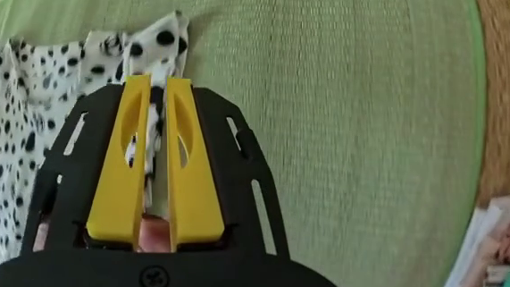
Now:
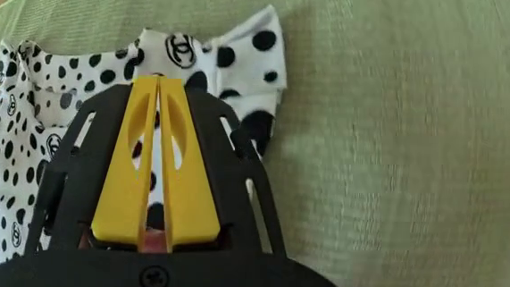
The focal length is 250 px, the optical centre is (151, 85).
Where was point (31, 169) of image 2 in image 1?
[24, 139]
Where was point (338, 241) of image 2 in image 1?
hidden
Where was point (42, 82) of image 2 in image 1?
[29, 70]
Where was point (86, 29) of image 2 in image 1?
[57, 28]
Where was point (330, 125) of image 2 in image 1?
hidden
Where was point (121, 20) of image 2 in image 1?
[80, 22]
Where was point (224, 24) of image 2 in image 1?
[148, 28]
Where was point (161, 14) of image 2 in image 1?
[107, 18]
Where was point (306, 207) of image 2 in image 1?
hidden
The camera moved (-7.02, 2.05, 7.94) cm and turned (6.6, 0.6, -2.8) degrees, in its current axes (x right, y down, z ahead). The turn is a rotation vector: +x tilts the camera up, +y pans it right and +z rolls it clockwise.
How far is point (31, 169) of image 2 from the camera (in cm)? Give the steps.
Same point in image 1: (24, 139)
Lens distortion: too large to triangulate
Depth by eye ≈ 29.1 cm
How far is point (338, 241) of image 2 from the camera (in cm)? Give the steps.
Same point in image 1: hidden, so can't triangulate
Depth by eye ≈ 11.4 cm
